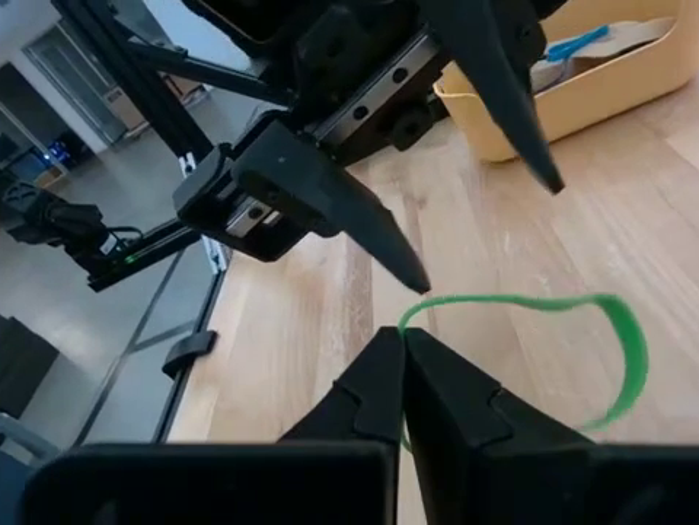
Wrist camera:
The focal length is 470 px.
Q1. Checking: how far is the point at <478, 218> from my camera right now? A rough figure will do.
A1. 0.37 m.

Q2. Please compare the point at <2, 349> and the point at <238, 324> and say which is nearer to the camera.
A2. The point at <238, 324>.

Q3. Locate the blue stick and estimate the distance from the camera (m). (Use "absent" if it's out of view.)
A3. <573, 43>, 0.39 m

